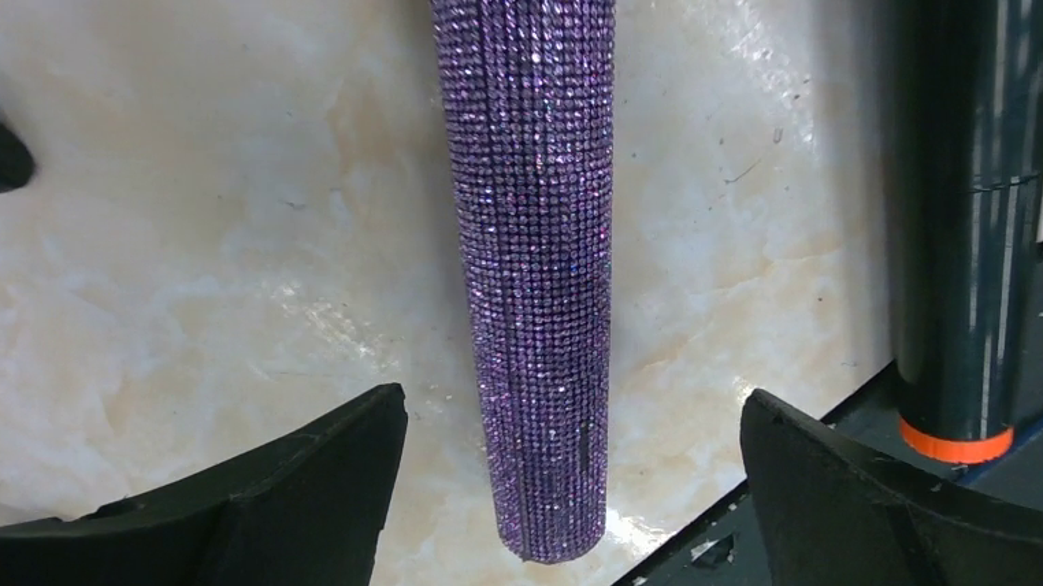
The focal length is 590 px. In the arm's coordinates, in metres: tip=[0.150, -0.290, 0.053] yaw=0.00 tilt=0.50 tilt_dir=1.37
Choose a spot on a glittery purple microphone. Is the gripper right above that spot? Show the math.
Glittery purple microphone: at (522, 48)
Going straight down, the gripper lands at: (563, 389)
Gap right in the picture ~ -0.009 m
Gap up in the picture ~ 0.081 m
Picture right, in the arm's axes = (cos(yaw), sin(yaw)) = (cos(0.00), sin(0.00)) = (1.000, 0.000)
Picture up, in the arm's axes = (-sin(yaw), cos(yaw)) = (0.000, 1.000)
Move = gap right * picture right + gap up * picture up = -0.009 * (1.000, 0.000) + 0.081 * (0.000, 1.000) = (-0.009, 0.081) m
Goal = tip + move = (0.150, -0.290) + (-0.009, 0.081) = (0.141, -0.209) m
Length of the move = sqrt((-0.009)**2 + 0.081**2) = 0.081 m
Lined up (within 0.02 m)? 0.081 >= 0.02, so no
